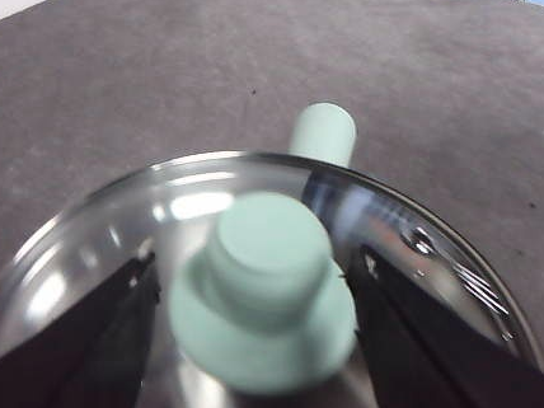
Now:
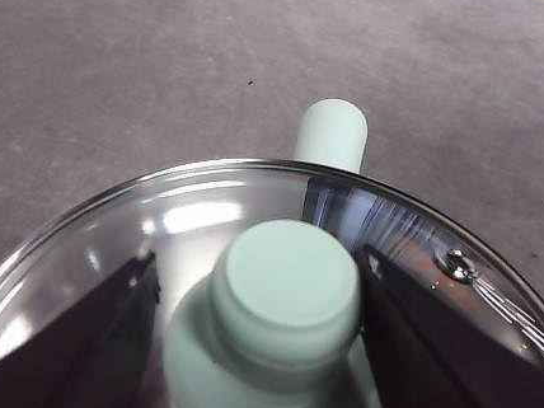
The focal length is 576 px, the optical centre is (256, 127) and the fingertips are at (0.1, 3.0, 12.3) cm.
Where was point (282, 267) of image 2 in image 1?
[262, 230]
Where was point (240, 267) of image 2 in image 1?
[231, 230]
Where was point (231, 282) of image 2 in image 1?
[224, 242]
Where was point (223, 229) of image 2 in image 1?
[220, 213]
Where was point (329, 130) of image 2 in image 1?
[320, 130]
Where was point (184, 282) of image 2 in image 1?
[188, 257]
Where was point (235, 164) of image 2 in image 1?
[233, 157]
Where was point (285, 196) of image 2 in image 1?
[274, 184]
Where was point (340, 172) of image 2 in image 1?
[322, 163]
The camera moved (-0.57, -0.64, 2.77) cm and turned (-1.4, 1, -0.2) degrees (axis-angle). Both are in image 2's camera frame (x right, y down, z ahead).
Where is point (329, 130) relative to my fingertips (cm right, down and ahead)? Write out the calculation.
In image 1: (320, 130)
Lens distortion: small
Corrected for the turn = (320, 130) rotated by (1.4, -1, 0.2) degrees = (310, 116)
Shift in x = 310 - 329 = -19 px
Pixels from centre = 310 - 256 = 54 px
Depth = (focal length × move right - pixels from centre × move ahead) / shift = (576 × (-0.57) - 54 × 2.77) / (-19) = (-328.32 - 149.58) / (-19) = -477.9 / (-19) = 25.2 cm
Right of the camera = (x - centre x) × depth / focal length = (329 - 256) × 25.2 / 576 = 3.2 cm
Down from the camera = (y - centre y) × depth / focal length = (130 - 127) × 25.2 / 576 = 0.1 cm
Offset = (right, down, depth) - fingertips = (3.2, 0.1, 25.2) - (0.1, 3.0, 12.3) = (3.1, -2.9, 12.9) cm
Would the fingertips close on that exact spot? no
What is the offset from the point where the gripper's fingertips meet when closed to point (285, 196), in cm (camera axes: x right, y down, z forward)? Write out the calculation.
In image 1: (274, 184)
Lens distortion: small
Corrected for the turn = (274, 184) rotated by (1.4, -1, 0.2) degrees = (264, 170)
Shift in y = 170 - 196 = -26 px
Pixels from centre = 170 - 127 = 43 px
Depth = (focal length × move down - pixels from centre × move ahead) / shift = (576 × (-0.64) - 43 × 2.77) / (-26) = (-368.64 - 119.11) / (-26) = -487.75 / (-26) = 18.8 cm
Right of the camera = (x - centre x) × depth / focal length = (285 - 256) × 18.8 / 576 = 0.9 cm
Down from the camera = (y - centre y) × depth / focal length = (196 - 127) × 18.8 / 576 = 2.3 cm
Offset = (right, down, depth) - fingertips = (0.9, 2.3, 18.8) - (0.1, 3.0, 12.3) = (0.8, -0.7, 6.5) cm
Would the fingertips close on that exact spot? no
